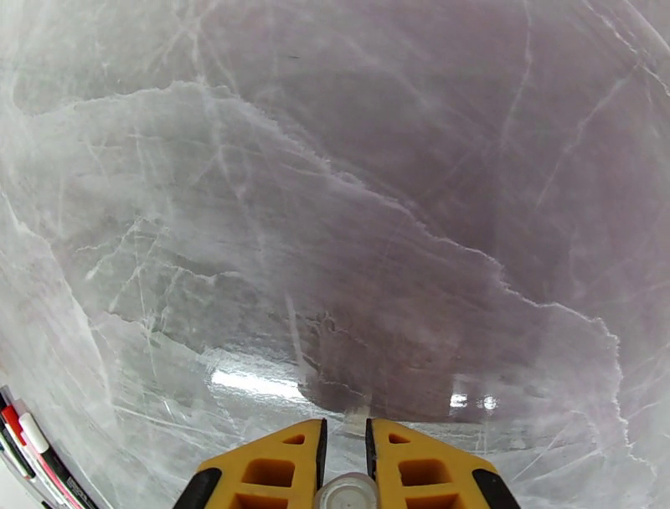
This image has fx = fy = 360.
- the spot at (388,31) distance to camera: 7 centimeters
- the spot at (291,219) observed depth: 9 centimeters
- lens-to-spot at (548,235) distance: 8 centimeters
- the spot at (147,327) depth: 11 centimeters
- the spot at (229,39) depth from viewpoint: 8 centimeters
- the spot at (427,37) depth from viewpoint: 7 centimeters
